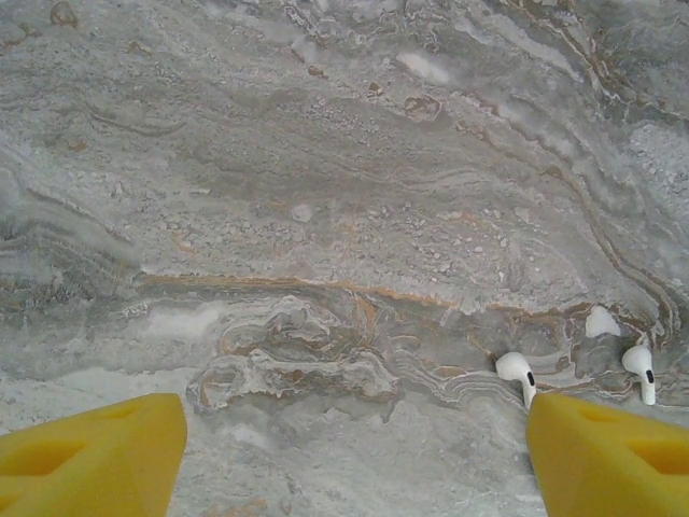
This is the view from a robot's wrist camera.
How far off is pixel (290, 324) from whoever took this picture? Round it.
It's roughly 22 centimetres from the lens.
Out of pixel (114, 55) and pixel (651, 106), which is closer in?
The closer one is pixel (114, 55).
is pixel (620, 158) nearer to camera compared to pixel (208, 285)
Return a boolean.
false
